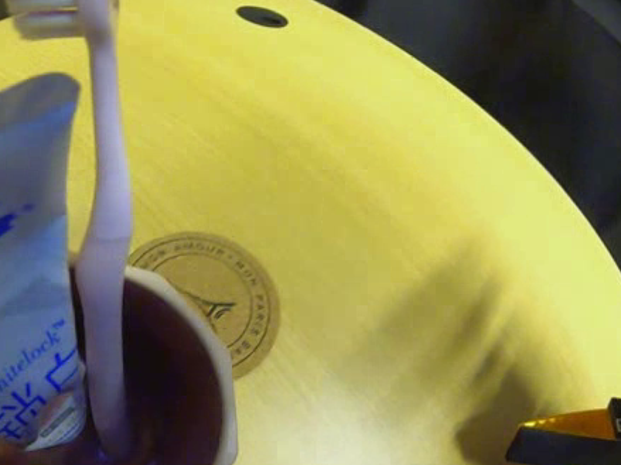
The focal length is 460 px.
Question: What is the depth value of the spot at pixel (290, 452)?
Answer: About 0.210 m.

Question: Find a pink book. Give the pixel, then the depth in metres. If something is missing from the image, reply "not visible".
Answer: not visible

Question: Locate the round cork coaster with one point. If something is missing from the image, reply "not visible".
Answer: (222, 287)

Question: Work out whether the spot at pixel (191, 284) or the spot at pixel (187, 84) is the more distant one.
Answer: The spot at pixel (187, 84) is farther.

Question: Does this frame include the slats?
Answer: Nope

